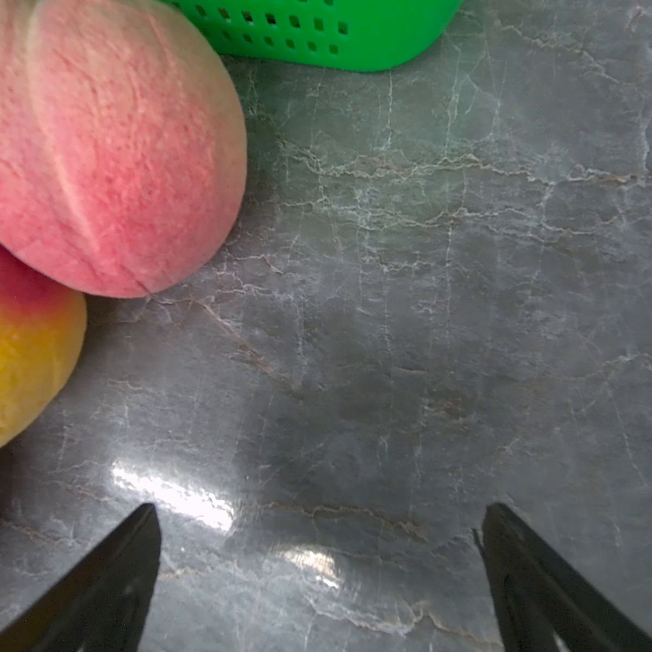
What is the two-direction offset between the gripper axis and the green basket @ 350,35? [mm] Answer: 10 mm right, 111 mm up.
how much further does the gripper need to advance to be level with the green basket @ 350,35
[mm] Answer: About 77 mm.
